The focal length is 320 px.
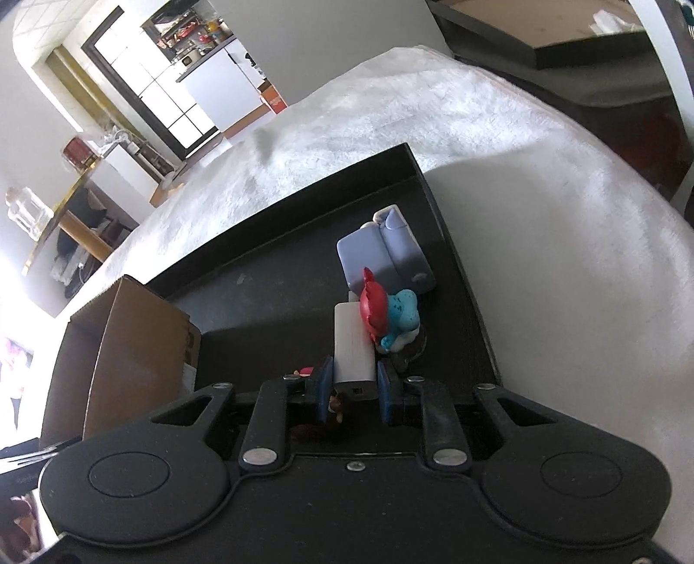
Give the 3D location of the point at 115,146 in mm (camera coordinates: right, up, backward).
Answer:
(-2133, 1229, -2086)

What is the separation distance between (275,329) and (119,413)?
0.431ft

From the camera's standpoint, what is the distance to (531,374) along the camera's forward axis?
132 millimetres

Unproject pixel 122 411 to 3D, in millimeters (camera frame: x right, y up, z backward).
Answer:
(-154, -84, -161)

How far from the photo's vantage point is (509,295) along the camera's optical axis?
0.16m

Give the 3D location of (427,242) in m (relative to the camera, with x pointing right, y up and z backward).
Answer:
(0.047, 0.028, -0.207)

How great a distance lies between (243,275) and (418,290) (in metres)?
0.17

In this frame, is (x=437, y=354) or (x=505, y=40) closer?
(x=437, y=354)

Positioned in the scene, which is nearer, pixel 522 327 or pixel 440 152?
pixel 522 327

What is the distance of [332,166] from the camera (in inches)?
13.10

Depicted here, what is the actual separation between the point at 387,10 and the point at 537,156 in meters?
1.38

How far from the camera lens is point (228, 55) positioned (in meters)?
1.85

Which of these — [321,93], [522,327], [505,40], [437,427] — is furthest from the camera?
[321,93]

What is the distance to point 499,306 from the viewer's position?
160 mm

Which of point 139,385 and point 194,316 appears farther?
point 194,316

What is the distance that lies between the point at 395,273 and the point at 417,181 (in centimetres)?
11.0

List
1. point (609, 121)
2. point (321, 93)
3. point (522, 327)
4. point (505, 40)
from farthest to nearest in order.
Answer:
point (321, 93) → point (505, 40) → point (609, 121) → point (522, 327)

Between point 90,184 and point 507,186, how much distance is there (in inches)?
74.41

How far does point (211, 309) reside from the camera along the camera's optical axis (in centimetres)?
28.3

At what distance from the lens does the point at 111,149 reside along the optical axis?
204.9 centimetres

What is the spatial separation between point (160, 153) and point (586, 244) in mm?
3448

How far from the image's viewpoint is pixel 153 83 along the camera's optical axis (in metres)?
2.15

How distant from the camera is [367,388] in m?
0.12
